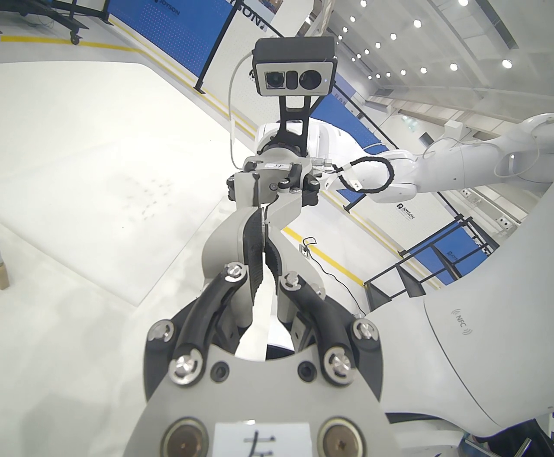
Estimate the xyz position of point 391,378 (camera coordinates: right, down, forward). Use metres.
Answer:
(0.188, 0.230, 0.304)

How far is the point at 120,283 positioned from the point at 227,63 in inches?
134.07

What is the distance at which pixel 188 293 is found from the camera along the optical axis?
0.27 metres

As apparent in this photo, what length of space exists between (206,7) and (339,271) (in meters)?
3.54

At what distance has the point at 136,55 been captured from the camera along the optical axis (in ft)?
7.70

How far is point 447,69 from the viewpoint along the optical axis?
4.30 meters

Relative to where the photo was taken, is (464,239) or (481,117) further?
(481,117)

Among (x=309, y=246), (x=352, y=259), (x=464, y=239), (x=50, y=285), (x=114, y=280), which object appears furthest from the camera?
(x=464, y=239)

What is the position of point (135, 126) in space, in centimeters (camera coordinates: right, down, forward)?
(-27.0, -20.7, 40.4)

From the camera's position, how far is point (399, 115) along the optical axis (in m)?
5.50

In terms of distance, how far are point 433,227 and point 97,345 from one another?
4747 millimetres

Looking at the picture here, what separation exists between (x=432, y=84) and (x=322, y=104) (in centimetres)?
468.1

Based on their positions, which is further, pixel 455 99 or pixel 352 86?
pixel 352 86

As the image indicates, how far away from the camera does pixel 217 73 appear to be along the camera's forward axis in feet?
9.15

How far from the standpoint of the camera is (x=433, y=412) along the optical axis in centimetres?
26.6

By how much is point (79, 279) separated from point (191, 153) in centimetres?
35.9

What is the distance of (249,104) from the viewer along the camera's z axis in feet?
9.84

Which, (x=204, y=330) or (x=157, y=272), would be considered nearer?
(x=204, y=330)

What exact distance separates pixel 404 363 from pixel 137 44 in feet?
13.27

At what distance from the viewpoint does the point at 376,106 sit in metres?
5.98

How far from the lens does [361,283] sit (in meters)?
2.35

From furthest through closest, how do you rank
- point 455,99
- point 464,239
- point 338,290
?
point 455,99 → point 464,239 → point 338,290

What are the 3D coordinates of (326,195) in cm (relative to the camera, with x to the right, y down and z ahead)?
(102.2, -59.4, 367.0)
